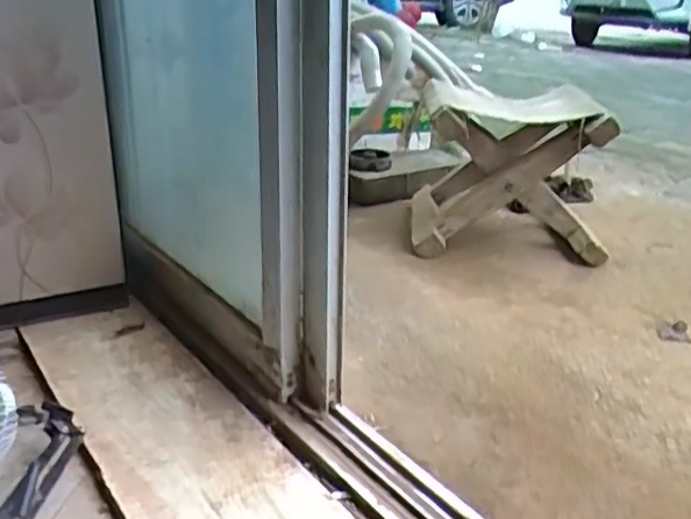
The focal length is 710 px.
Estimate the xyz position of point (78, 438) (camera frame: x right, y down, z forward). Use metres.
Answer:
(-0.284, 0.190, 0.755)

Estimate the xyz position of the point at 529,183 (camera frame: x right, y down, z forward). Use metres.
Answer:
(0.283, -0.117, 1.090)

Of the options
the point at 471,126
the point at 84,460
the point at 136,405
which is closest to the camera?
the point at 84,460

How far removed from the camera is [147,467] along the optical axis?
738 millimetres

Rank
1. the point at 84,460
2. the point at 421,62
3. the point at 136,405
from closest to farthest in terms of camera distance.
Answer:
the point at 84,460
the point at 136,405
the point at 421,62

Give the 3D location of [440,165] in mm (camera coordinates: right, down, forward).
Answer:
(179, -177, 1345)

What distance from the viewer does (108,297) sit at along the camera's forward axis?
3.350 ft

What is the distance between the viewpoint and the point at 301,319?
2.631 feet

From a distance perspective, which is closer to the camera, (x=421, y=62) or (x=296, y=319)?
(x=296, y=319)

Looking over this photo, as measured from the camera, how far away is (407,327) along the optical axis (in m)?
0.90

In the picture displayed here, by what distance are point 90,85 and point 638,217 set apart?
986 mm

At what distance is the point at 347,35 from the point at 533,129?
54.3 centimetres

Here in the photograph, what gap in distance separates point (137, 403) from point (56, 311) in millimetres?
229

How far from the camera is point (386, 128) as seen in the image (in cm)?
133.5

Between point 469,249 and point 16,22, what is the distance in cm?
70.1

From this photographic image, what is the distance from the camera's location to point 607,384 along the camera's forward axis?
0.78 meters

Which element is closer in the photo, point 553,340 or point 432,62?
point 553,340

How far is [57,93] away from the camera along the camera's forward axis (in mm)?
862

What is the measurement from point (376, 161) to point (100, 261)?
53.7cm

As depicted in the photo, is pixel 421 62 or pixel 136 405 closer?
pixel 136 405

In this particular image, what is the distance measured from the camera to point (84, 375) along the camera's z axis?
0.88 metres

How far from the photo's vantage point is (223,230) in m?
1.41

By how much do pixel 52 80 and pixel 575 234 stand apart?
0.79m
